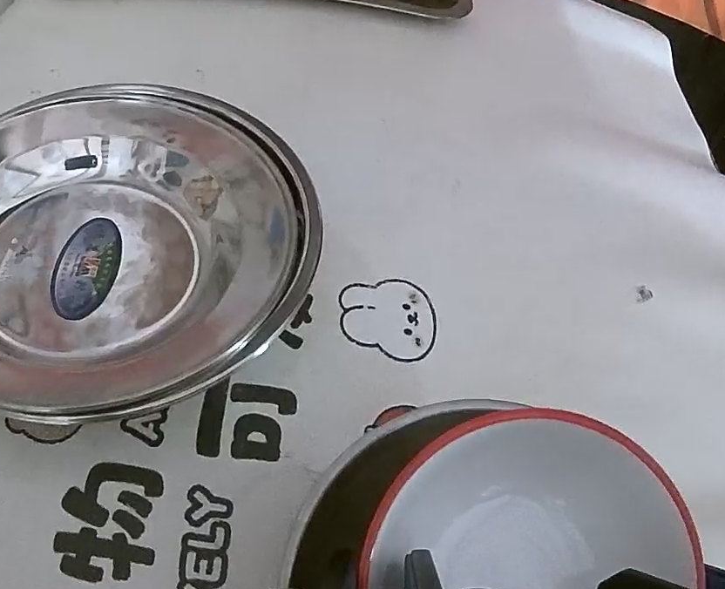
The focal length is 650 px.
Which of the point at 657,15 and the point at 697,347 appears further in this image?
the point at 657,15

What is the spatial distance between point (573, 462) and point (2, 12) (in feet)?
1.376

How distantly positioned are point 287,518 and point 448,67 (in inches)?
11.89

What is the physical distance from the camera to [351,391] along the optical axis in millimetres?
240

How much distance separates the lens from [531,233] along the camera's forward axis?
0.319m

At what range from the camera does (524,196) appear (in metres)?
0.334

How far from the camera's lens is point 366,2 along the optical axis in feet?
1.329

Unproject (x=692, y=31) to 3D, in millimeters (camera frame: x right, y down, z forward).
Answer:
(490, -425, 852)

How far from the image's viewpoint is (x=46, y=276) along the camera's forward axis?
22.9cm

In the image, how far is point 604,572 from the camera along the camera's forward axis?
0.160 m

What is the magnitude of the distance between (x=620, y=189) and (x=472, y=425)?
261 millimetres

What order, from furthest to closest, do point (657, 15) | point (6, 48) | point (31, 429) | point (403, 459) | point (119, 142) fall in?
point (657, 15) → point (6, 48) → point (119, 142) → point (31, 429) → point (403, 459)

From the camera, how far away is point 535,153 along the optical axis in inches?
14.24

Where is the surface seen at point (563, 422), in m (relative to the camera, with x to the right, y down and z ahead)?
(0.053, 0.033, 0.163)

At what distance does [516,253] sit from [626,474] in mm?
161

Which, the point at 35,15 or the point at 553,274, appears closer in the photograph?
the point at 553,274

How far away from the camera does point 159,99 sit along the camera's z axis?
0.271 metres
